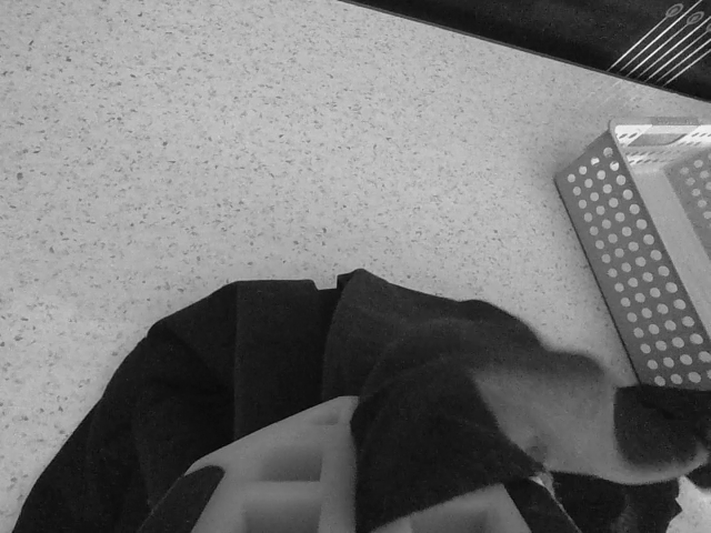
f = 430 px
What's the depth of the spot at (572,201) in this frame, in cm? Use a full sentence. From the viewpoint of this photo, the spot at (572,201) is 44.3 centimeters away.
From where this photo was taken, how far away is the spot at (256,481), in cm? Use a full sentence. The camera is separated from the spot at (256,481) by 6.2 centimeters.
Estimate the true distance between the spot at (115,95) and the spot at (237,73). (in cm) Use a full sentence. The straight-line distance between the spot at (115,95) and the spot at (237,73) is 10.0 centimeters.
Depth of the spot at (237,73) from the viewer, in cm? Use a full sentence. The camera sees the spot at (237,73) at a depth of 37.3 centimeters.
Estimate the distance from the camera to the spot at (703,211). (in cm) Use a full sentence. The camera sees the spot at (703,211) at a depth of 50.3 centimeters.
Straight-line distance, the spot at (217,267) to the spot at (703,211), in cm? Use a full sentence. The Euclidean distance from the spot at (217,267) to the spot at (703,211) measures 54.8 centimeters.
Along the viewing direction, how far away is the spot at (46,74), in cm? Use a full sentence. In this image, the depth of the spot at (46,74) is roughly 31.4 centimeters.
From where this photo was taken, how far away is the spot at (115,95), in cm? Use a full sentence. From the viewpoint of this photo, the spot at (115,95) is 32.7 centimeters away.
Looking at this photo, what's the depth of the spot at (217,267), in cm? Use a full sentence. The spot at (217,267) lies at roughly 30.9 centimeters from the camera.
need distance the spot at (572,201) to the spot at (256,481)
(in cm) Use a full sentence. The 3D distance between the spot at (572,201) and the spot at (256,481) comes to 46.0 centimeters.
